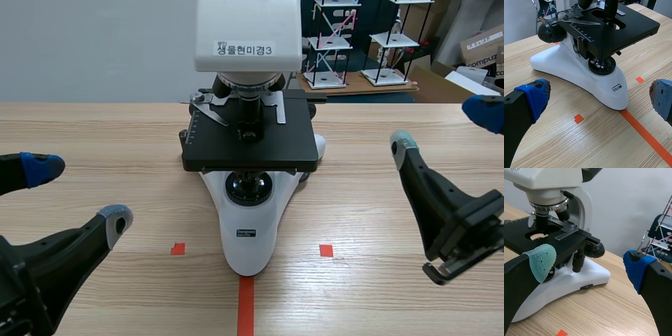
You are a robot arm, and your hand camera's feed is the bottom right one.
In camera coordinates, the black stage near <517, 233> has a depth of two hundred fifty-five millimetres.
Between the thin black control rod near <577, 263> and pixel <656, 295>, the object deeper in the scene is the thin black control rod near <577, 263>.
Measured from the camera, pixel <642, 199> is one thousand one hundred ninety-four millimetres away.
